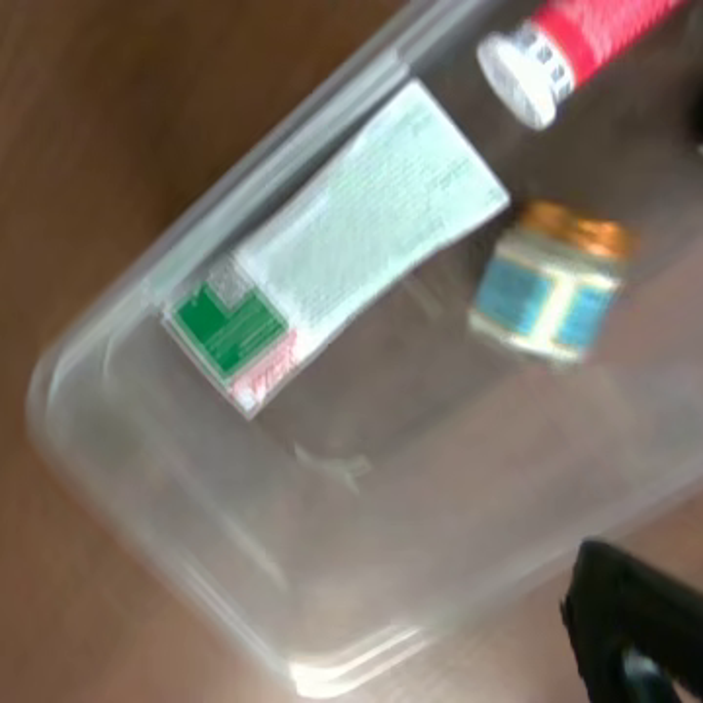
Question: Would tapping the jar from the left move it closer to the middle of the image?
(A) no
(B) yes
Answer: (A)

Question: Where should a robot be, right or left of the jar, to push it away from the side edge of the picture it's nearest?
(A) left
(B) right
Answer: (B)

